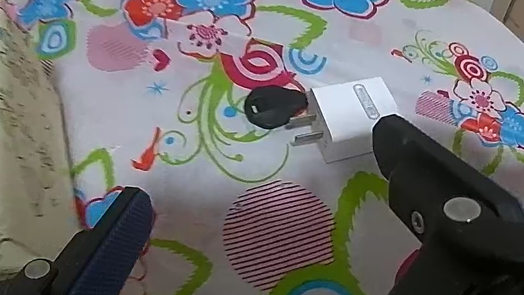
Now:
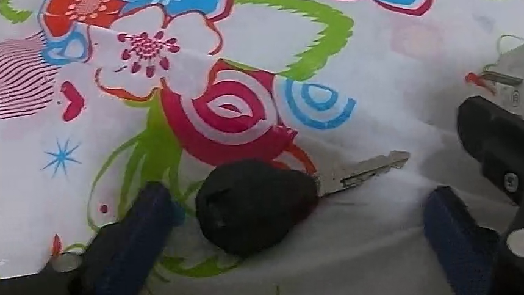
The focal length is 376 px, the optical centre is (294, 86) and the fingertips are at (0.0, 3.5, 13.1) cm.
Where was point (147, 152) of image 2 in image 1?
[212, 84]
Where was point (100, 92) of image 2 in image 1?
[181, 54]
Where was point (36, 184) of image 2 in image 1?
[140, 103]
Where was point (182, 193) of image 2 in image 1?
[234, 102]
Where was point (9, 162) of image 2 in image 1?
[118, 93]
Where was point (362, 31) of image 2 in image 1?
[332, 27]
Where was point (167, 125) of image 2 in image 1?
[223, 71]
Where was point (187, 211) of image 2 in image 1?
[238, 110]
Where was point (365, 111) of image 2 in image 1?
[333, 65]
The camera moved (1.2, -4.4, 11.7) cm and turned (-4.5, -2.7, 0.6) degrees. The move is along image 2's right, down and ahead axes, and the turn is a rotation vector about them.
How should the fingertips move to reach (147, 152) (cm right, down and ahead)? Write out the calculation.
Match in image 1: (212, 84)
Lens distortion: noticeable, but triangulation still works here
With the camera's turn undone = (212, 84) rotated by (4.5, 2.7, -0.6) degrees = (230, 55)
Shift in y = 55 - 152 = -97 px
Pixels from centre = 55 - 86 = -31 px
Depth = (focal length · move down - pixels from centre · move ahead) / shift = (376 · (-4.4) - (-31) · 11.7) / (-97) = (-1654.4 - (-362.7)) / (-97) = -1291.7 / (-97) = 13.3 cm
Right of the camera ≈ -5.6 cm
Down from the camera ≈ 2.5 cm
Offset = (right, down, depth) - fingertips = (-5.6, 2.5, 13.3) - (0.0, 3.5, 13.1) = (-5.6, -1.0, 0.2) cm
Would closing now pinch that exact spot? no
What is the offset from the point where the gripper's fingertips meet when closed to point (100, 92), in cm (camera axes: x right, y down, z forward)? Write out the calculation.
Match in image 1: (181, 54)
Lens distortion: too large to triangulate
Depth by eye ≈ 14.4 cm
Right of the camera ≈ -8.2 cm
Down from the camera ≈ 0.2 cm
Offset = (right, down, depth) - fingertips = (-8.2, 0.2, 14.4) - (0.0, 3.5, 13.1) = (-8.2, -3.3, 1.3) cm
Would closing now pinch that exact spot? no
